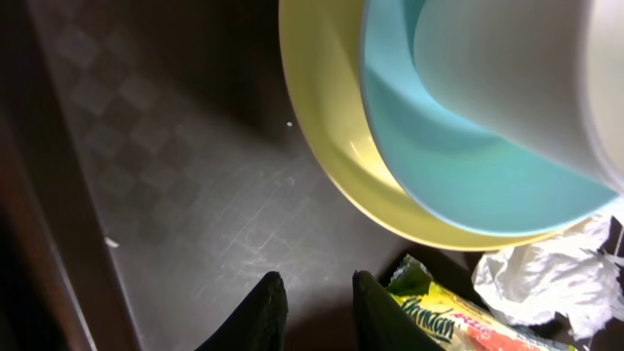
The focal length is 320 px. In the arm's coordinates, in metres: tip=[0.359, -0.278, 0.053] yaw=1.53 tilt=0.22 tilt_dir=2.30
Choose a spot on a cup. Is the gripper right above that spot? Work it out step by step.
Cup: pixel (547, 96)
Spot straight below the gripper: (293, 213)
Offset right in the picture ≈ 0.041 m
Offset up in the picture ≈ 0.058 m
Picture right, in the arm's axes = (cos(yaw), sin(yaw)) = (cos(1.53), sin(1.53)) = (0.041, 0.999)
Picture up, in the arm's axes = (-sin(yaw), cos(yaw)) = (-0.999, 0.041)
Move = offset right · picture right + offset up · picture up = 0.041 · (0.041, 0.999) + 0.058 · (-0.999, 0.041) = (-0.056, 0.043) m
Target = tip + move = (0.359, -0.278) + (-0.056, 0.043) = (0.303, -0.235) m
Length of the move = √((-0.056)² + 0.043²) = 0.071 m
Lined up (within 0.02 m)? 0.071 ≥ 0.02, so no
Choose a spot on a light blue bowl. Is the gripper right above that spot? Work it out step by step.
Light blue bowl: pixel (492, 189)
Spot straight below the gripper: (293, 213)
Offset right in the picture ≈ 0.074 m
Offset up in the picture ≈ 0.020 m
Picture right, in the arm's axes = (cos(yaw), sin(yaw)) = (cos(1.53), sin(1.53)) = (0.041, 0.999)
Picture up, in the arm's axes = (-sin(yaw), cos(yaw)) = (-0.999, 0.041)
Move = offset right · picture right + offset up · picture up = 0.074 · (0.041, 0.999) + 0.020 · (-0.999, 0.041) = (-0.017, 0.075) m
Target = tip + move = (0.359, -0.278) + (-0.017, 0.075) = (0.342, -0.203) m
Length of the move = √((-0.017)² + 0.075²) = 0.077 m
Lined up (within 0.02 m)? 0.077 ≥ 0.02, so no
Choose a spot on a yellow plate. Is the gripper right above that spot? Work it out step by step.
Yellow plate: pixel (319, 22)
Spot straight below the gripper: (293, 213)
Offset right in the picture ≈ 0.009 m
Offset up in the picture ≈ 0.079 m
Picture right, in the arm's axes = (cos(yaw), sin(yaw)) = (cos(1.53), sin(1.53)) = (0.041, 0.999)
Picture up, in the arm's axes = (-sin(yaw), cos(yaw)) = (-0.999, 0.041)
Move = offset right · picture right + offset up · picture up = 0.009 · (0.041, 0.999) + 0.079 · (-0.999, 0.041) = (-0.079, 0.012) m
Target = tip + move = (0.359, -0.278) + (-0.079, 0.012) = (0.280, -0.266) m
Length of the move = √((-0.079)² + 0.012²) = 0.080 m
Lined up (within 0.02 m)? 0.080 ≥ 0.02, so no
